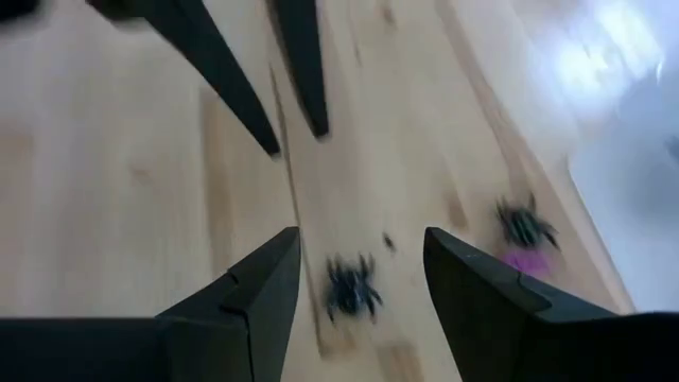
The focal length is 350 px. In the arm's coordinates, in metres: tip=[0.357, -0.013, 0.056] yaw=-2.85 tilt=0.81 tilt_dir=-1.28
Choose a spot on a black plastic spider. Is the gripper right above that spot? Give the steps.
Black plastic spider: at (350, 296)
Where the gripper would land: (356, 284)
Error right in the picture ≈ -0.003 m
Error up in the picture ≈ -0.005 m
Picture right, in the arm's axes = (cos(yaw), sin(yaw)) = (cos(-2.85), sin(-2.85)) = (-0.958, -0.287)
Picture up, in the arm's axes = (-sin(yaw), cos(yaw)) = (0.287, -0.958)
Move = error right × picture right + error up × picture up = -0.003 × (-0.958, -0.287) + (-0.005) × (0.287, -0.958) = (0.001, 0.006) m
Goal = tip + move = (0.357, -0.013) + (0.001, 0.006) = (0.358, -0.007) m
Distance to move = √(0.001² + 0.006²) = 0.006 m
Lined up (within 0.02 m)? 0.006 < 0.02, so yes
